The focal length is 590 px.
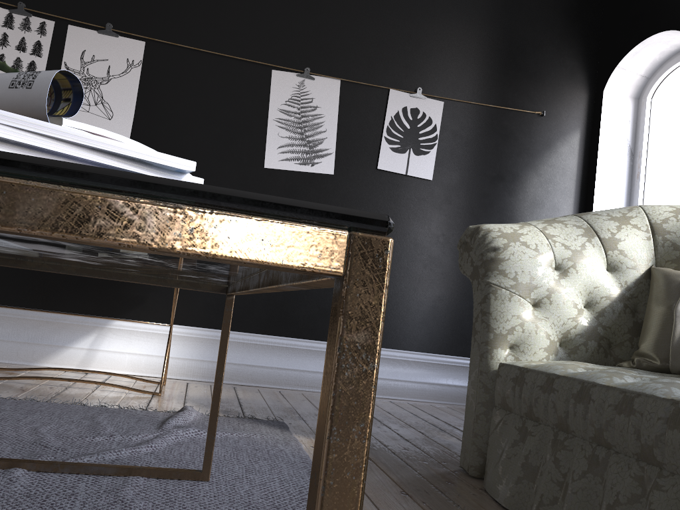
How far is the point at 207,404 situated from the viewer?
2868mm

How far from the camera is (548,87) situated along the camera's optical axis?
436 centimetres

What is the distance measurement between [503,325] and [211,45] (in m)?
2.75

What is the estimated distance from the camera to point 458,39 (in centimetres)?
421

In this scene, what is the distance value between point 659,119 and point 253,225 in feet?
15.4

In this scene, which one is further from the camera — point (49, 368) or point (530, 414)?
point (49, 368)

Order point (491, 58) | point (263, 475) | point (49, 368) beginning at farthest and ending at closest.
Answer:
point (491, 58) → point (49, 368) → point (263, 475)

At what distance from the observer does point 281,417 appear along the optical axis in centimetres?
277

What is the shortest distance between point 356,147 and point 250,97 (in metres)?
0.77

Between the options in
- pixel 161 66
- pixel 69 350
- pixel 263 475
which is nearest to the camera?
pixel 263 475

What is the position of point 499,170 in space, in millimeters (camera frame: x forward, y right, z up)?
(4231, 1148, 693)

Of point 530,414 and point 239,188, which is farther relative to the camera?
point 239,188

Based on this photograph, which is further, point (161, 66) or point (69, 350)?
point (161, 66)

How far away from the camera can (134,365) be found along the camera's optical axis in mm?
3558

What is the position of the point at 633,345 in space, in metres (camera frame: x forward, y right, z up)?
(2.18, 1.09, -0.29)

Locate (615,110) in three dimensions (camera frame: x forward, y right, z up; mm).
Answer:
(4373, 2044, 1160)

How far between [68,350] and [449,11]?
3408 millimetres

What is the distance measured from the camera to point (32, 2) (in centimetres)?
357

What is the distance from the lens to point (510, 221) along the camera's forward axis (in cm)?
423

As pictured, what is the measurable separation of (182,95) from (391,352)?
216 cm

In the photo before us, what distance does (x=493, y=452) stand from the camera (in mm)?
1971

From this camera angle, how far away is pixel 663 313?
1.98m

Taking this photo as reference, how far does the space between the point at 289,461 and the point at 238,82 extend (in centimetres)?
268
